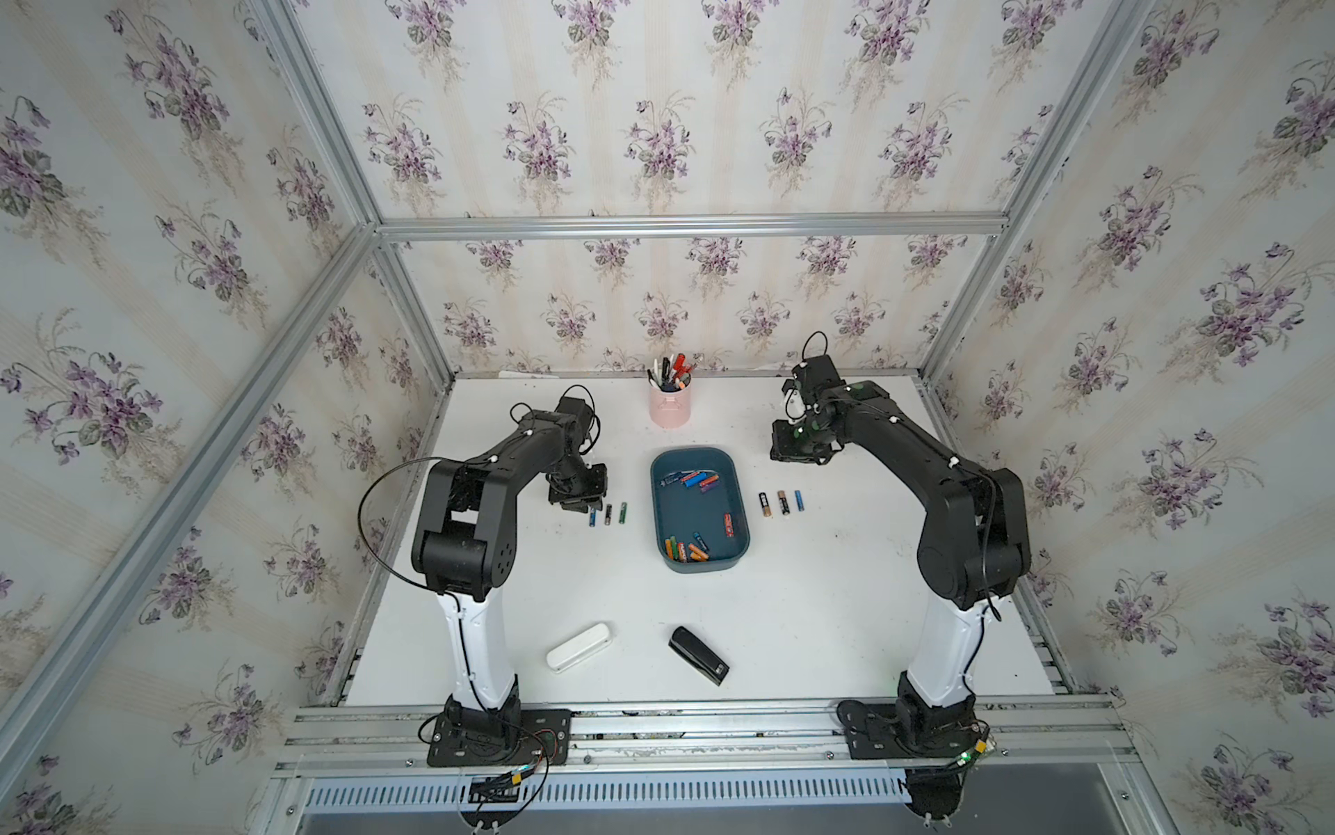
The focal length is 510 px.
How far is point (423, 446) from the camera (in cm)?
115.1
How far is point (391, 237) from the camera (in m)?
0.968
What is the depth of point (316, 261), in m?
0.836
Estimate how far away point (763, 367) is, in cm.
126.8
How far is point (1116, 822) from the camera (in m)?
0.697
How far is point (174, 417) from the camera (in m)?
0.594
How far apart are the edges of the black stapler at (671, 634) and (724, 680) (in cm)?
10.5
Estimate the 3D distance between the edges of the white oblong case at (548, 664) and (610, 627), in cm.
10.7
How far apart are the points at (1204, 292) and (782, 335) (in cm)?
69.2
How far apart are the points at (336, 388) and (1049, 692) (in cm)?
127.8
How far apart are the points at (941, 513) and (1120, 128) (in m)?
0.723
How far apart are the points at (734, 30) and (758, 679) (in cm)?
100.0
